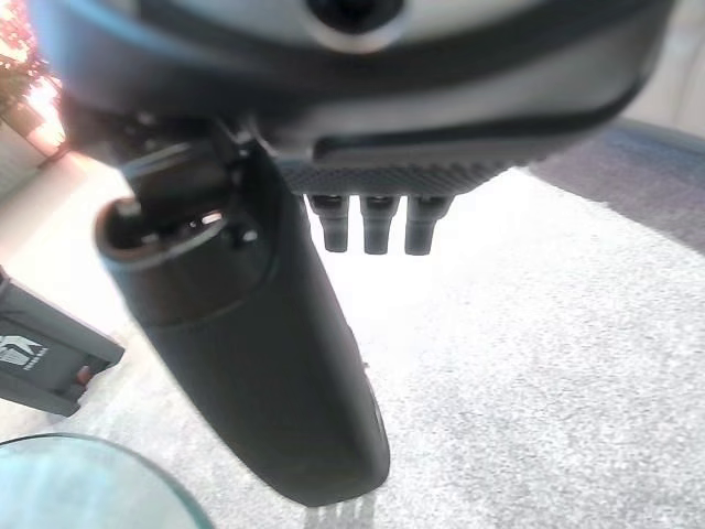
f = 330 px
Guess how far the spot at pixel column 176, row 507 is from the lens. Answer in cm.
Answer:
19.2 centimeters
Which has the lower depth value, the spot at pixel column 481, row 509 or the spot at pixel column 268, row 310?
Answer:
the spot at pixel column 268, row 310
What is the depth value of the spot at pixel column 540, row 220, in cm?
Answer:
63.1 centimeters
